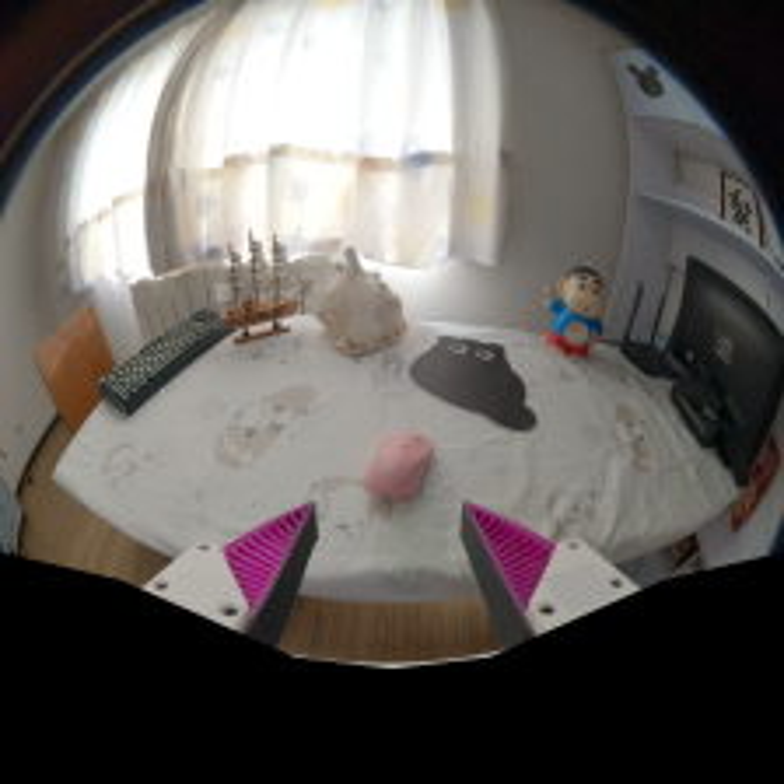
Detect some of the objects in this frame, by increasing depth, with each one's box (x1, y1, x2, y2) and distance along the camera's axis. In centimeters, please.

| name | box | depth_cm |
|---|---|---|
| pink computer mouse | [364, 430, 434, 500] | 33.9 |
| black keyboard | [102, 308, 231, 413] | 44.8 |
| dark gray mouse pad | [410, 336, 536, 430] | 56.1 |
| large white seashell | [315, 248, 406, 354] | 57.0 |
| cartoon boy figurine | [546, 266, 606, 357] | 57.9 |
| wooden model ship | [220, 234, 308, 343] | 58.9 |

